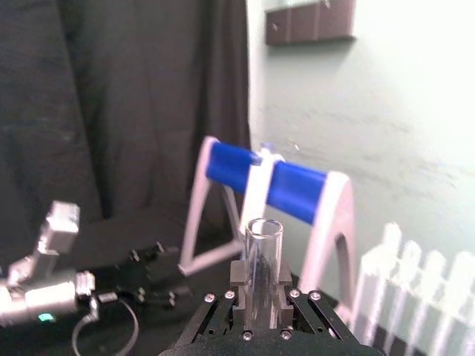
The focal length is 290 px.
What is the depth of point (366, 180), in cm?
74.4
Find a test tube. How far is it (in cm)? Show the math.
Pixel: (263, 231)
Edges: (246, 273), (278, 274)
Apparent size = sqrt((278 - 246)^2 + (274 - 273)^2) = 32 px
Real size: about 1.5 cm
Distance from the camera = focal length * real size / apparent size = 290 * 1.5 / 32 = 13.6 cm
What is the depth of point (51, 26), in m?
0.607
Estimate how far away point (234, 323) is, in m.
0.134
